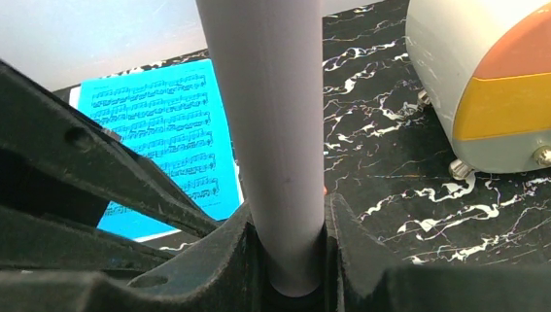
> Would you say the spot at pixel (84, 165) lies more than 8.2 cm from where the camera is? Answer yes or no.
Yes.
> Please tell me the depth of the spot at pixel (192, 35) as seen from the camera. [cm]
69.3 cm.
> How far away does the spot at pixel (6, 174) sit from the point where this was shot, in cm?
15.3 cm.
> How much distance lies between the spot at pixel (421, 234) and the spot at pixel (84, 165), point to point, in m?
0.384 m.
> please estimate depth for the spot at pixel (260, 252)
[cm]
12.3 cm.
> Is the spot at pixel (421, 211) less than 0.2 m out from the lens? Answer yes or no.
No.
